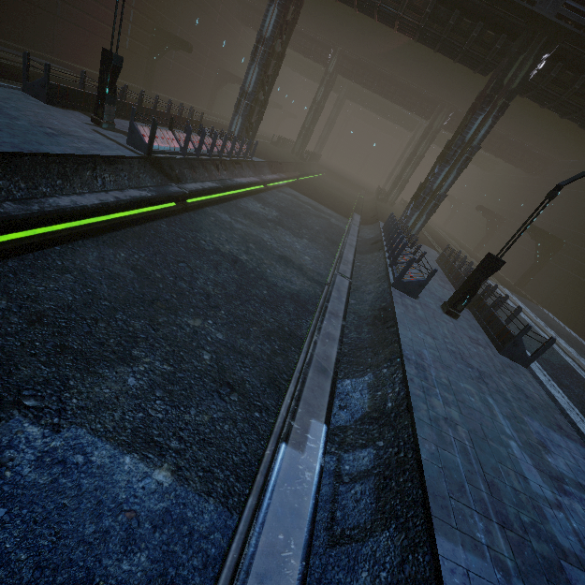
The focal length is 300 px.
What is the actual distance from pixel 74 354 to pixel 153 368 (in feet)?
3.79

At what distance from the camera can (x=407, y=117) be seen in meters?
46.6

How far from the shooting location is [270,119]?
199 ft

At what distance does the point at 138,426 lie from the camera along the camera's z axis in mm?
4162

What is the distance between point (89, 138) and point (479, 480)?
13.4 metres

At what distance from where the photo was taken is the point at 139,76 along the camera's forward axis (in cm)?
2706

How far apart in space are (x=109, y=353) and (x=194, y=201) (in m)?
8.30

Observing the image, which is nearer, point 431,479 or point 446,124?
point 431,479

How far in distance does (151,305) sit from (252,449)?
3570 millimetres

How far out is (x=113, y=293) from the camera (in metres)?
6.06

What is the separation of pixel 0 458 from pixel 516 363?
12.5 meters

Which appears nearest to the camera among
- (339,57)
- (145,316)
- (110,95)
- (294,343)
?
(145,316)

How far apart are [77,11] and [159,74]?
380 inches

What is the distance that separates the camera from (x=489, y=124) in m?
17.2

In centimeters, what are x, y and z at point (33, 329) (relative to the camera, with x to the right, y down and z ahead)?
(-405, 58, 464)

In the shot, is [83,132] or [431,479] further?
[83,132]

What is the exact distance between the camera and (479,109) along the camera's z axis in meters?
17.1

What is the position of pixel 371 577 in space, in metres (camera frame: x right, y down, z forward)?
(0.92, 3.34, 3.50)

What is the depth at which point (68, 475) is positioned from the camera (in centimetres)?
339

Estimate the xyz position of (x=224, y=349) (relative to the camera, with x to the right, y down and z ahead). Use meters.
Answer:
(-1.40, 1.17, 6.12)

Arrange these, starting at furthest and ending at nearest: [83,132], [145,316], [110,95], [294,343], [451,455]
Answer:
[110,95] → [83,132] → [294,343] → [145,316] → [451,455]

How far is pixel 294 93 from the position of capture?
215 feet

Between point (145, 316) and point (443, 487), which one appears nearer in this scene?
point (443, 487)
